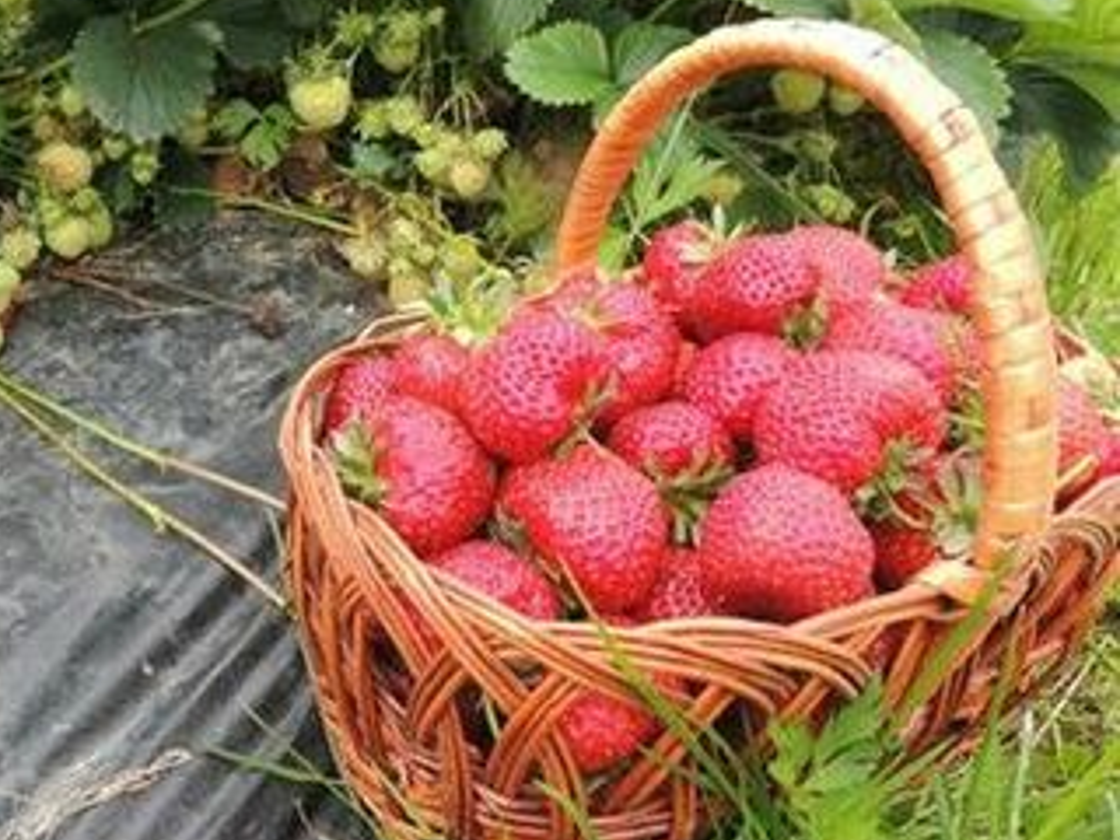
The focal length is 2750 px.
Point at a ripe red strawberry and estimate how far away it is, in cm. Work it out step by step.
Pixel: (845, 418)
Endpoints: (754, 432), (939, 404)
Apparent size = √((939 - 754)² + (432 - 404)²) = 187 px
Actual size ≈ 4.6 cm
Depth = focal length · actual size / apparent size = 2750 · 4.6 / 187 = 67.6 cm
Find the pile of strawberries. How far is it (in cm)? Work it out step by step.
Pixel: (687, 439)
Endpoints: (344, 481), (1079, 390)
Apparent size = √((1079 - 344)² + (481 - 390)²) = 741 px
Actual size ≈ 18.4 cm
Depth = focal length · actual size / apparent size = 2750 · 18.4 / 741 = 68.3 cm
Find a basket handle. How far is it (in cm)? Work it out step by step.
Pixel: (964, 208)
Endpoints: (691, 47), (1055, 453)
Apparent size = √((1055 - 691)² + (453 - 47)²) = 545 px
Actual size ≈ 12.8 cm
Depth = focal length · actual size / apparent size = 2750 · 12.8 / 545 = 64.6 cm
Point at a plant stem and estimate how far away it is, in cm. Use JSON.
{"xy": [127, 491], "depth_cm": 83.8}
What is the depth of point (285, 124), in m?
0.94
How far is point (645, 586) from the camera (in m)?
0.67
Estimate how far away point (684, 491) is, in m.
0.69
